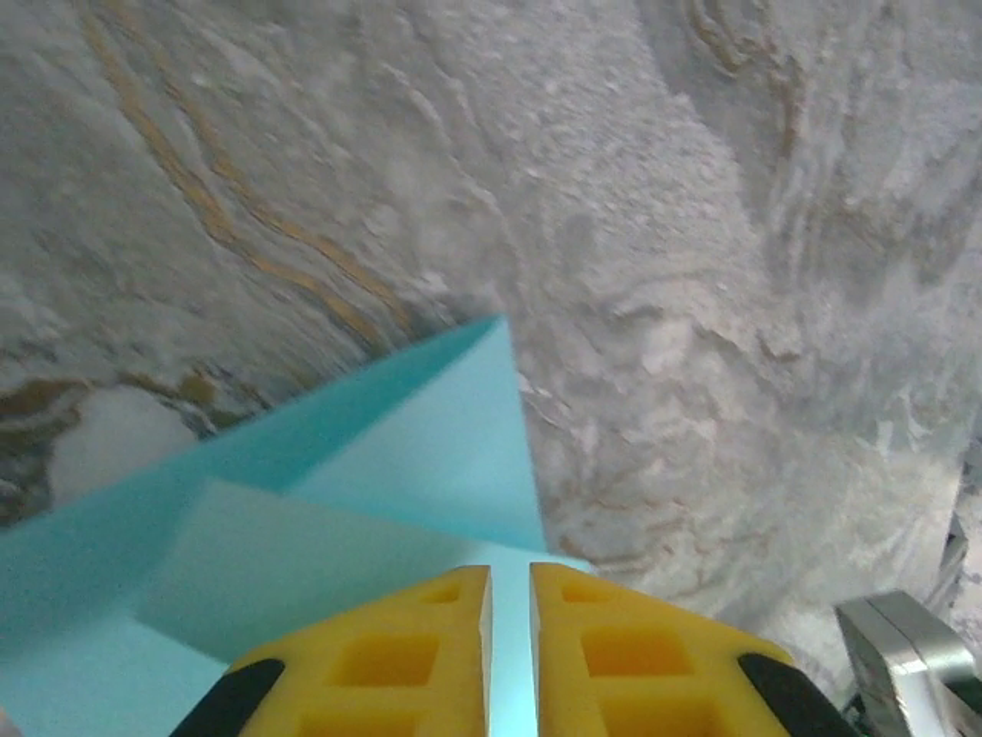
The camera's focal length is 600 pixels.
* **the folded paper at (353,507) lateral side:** left
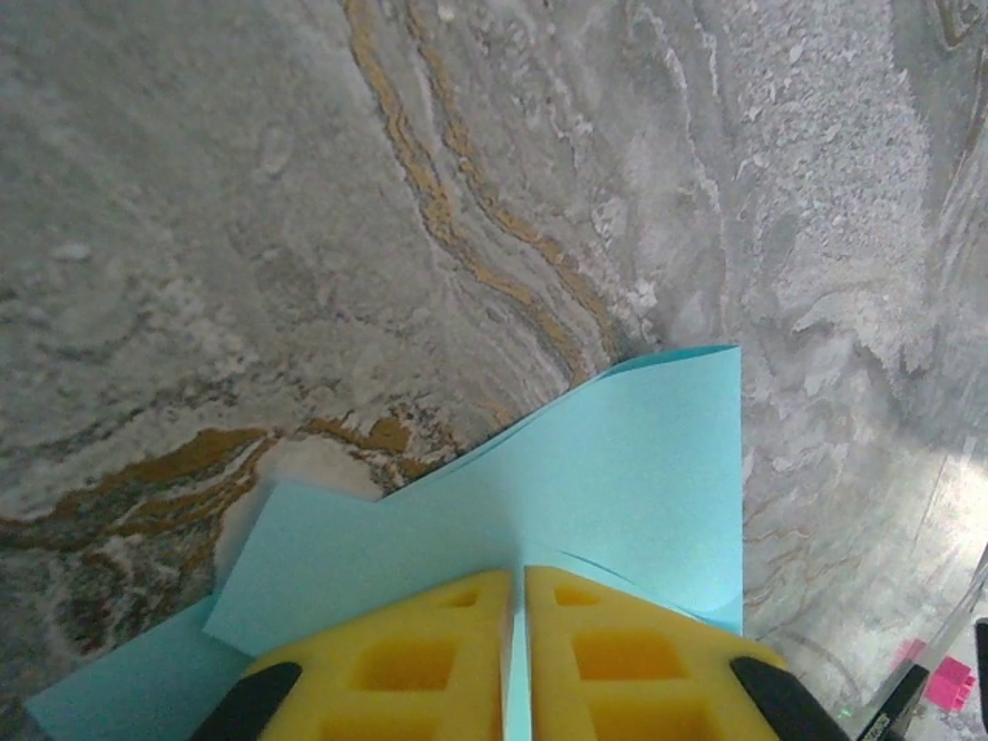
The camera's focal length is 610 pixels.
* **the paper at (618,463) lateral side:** right
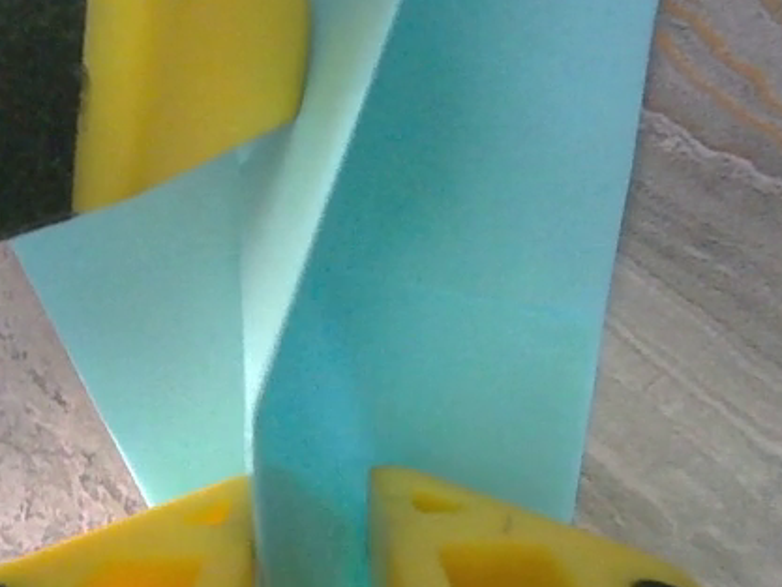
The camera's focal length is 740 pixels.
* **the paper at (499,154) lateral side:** right
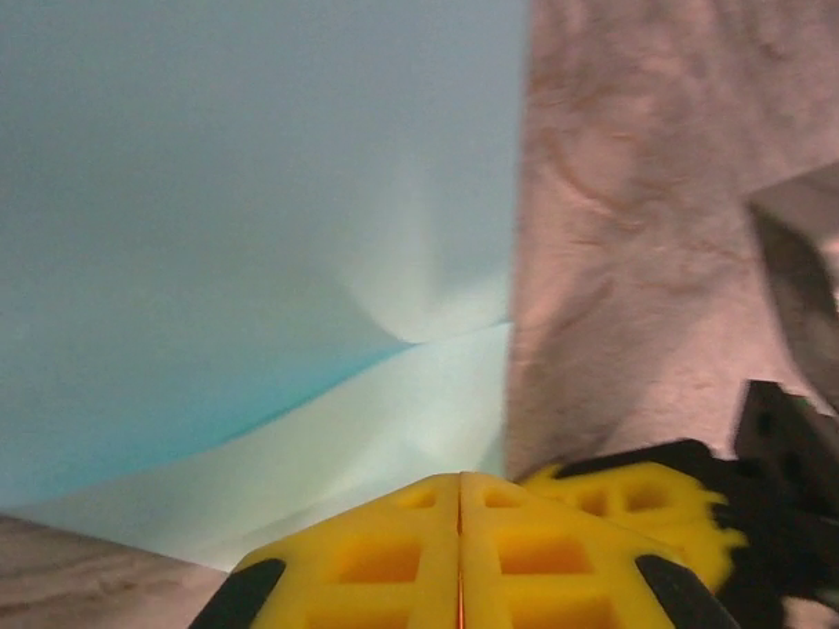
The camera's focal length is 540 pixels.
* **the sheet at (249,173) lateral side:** left
